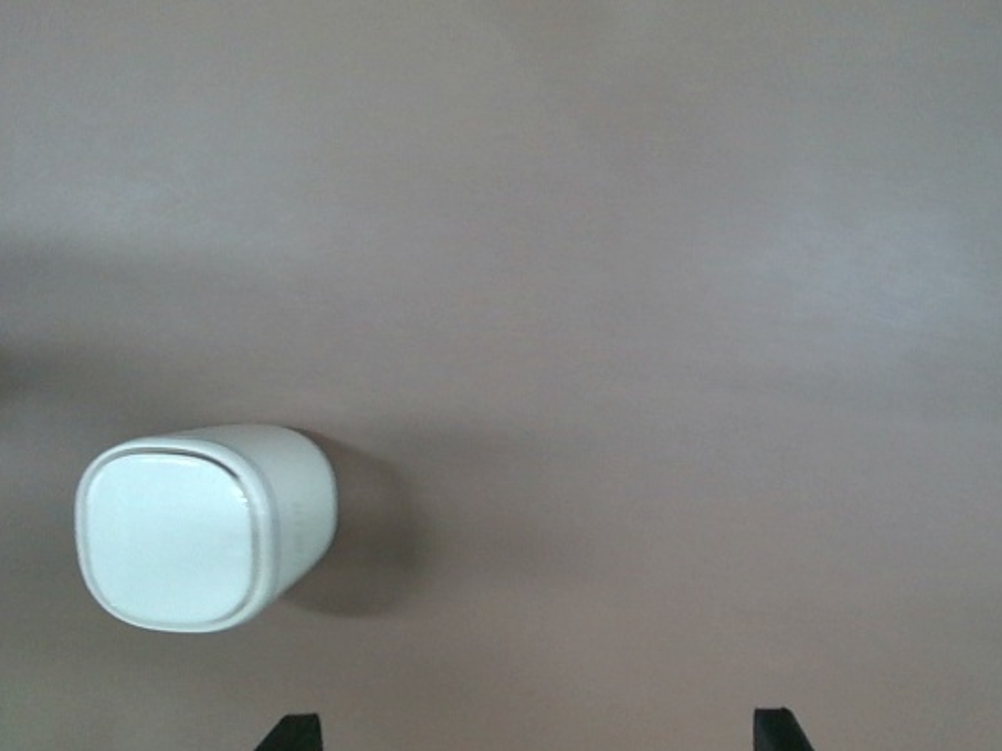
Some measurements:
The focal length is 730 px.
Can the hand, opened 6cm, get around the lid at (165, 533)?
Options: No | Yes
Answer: No
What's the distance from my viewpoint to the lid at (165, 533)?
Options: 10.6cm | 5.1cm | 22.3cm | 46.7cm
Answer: 46.7cm
